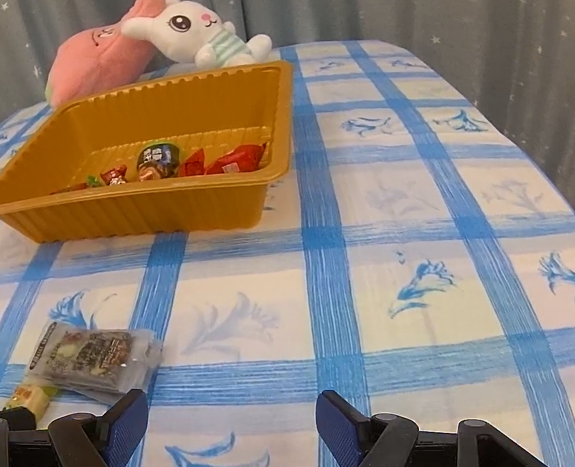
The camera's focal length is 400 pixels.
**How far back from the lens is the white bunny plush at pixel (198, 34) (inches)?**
Roughly 18.7 in.

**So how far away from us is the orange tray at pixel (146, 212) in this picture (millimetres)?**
Approximately 281 mm.

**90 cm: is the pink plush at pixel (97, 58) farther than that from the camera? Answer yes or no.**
no

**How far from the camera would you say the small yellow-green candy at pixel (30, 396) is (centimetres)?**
The depth is 18.7 cm.

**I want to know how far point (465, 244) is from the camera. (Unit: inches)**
The depth is 10.5 in.

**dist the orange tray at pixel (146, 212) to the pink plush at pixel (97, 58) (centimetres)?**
Estimated: 35.8 cm.

